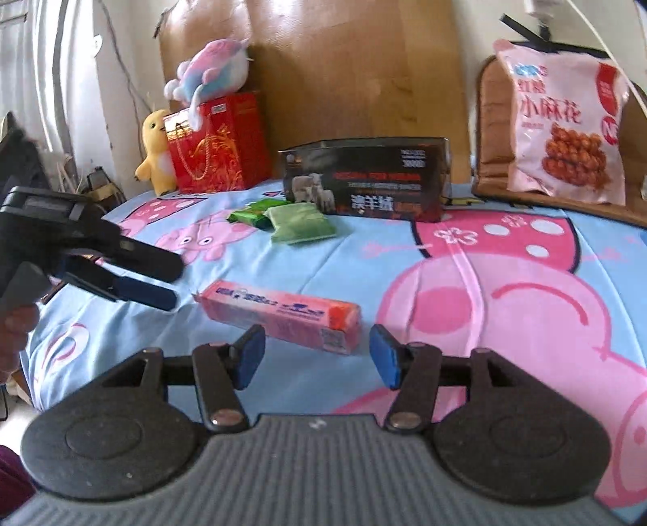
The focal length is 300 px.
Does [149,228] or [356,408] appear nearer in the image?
[356,408]

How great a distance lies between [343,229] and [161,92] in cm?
72.2

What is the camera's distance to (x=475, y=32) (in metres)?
0.324

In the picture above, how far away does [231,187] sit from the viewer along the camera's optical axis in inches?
22.36

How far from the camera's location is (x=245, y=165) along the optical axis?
0.550 meters

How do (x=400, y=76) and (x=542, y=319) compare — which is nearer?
(x=542, y=319)

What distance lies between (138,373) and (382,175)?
284 millimetres

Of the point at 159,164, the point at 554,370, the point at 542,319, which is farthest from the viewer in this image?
the point at 159,164

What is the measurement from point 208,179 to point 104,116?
457 millimetres

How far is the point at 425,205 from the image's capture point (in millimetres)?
289

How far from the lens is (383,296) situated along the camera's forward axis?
0.203 metres

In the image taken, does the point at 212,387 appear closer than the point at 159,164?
Yes

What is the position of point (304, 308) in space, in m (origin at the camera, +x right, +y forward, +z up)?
(-0.007, 0.172, -0.027)

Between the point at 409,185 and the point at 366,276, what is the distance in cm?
12.1

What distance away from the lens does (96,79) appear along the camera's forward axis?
57.0 cm

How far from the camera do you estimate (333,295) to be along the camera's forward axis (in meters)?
0.213

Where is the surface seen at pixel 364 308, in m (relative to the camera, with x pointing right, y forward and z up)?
(0.031, 0.197, -0.030)

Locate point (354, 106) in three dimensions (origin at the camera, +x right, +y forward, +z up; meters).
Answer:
(0.065, 0.484, 0.278)

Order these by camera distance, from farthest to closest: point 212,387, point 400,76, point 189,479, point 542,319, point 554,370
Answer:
point 400,76 → point 542,319 → point 554,370 → point 212,387 → point 189,479

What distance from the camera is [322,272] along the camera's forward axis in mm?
243

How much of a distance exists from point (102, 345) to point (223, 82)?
483 mm

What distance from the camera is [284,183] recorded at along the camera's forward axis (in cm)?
36.9

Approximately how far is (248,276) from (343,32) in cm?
44.8
